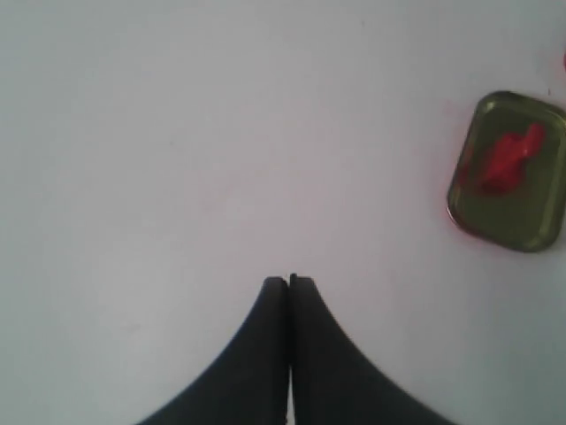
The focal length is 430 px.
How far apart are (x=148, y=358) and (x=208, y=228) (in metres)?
0.100

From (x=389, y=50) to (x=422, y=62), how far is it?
1.23 inches

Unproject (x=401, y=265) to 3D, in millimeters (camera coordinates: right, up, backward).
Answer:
(90, -54, -327)

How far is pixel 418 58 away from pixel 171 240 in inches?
10.61

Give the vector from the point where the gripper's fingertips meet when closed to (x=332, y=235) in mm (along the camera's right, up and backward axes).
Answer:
(38, -1, -216)

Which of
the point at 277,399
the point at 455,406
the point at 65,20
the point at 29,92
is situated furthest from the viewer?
the point at 65,20

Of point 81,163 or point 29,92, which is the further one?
point 29,92

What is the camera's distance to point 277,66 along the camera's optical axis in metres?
0.397

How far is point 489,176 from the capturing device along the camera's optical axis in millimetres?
338

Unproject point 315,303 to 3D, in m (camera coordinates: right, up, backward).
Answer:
(0.008, -0.025, -0.099)

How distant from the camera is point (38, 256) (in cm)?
33.3

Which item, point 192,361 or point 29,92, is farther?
point 29,92

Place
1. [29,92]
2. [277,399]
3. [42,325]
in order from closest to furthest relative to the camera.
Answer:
[277,399], [42,325], [29,92]

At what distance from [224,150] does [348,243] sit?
0.418ft

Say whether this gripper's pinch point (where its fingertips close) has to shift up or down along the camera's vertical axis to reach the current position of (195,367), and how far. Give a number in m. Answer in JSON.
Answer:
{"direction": "down", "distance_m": 0.088}

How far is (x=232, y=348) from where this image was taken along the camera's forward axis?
0.081m

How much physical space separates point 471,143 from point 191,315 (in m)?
0.259

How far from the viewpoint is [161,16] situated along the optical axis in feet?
1.386

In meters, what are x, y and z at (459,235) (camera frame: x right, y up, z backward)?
(0.136, -0.032, -0.335)

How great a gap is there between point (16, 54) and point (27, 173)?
128 millimetres

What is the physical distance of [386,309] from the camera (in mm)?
315

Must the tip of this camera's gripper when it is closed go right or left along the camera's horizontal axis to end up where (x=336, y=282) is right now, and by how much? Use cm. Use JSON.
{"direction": "right", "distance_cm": 3.9}

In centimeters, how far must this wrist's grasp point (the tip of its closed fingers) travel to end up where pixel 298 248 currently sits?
21.3

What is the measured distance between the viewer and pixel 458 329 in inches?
12.18

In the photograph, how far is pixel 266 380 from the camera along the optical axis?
0.232 feet

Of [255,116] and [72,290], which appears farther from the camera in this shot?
[255,116]

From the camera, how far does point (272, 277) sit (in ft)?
1.043
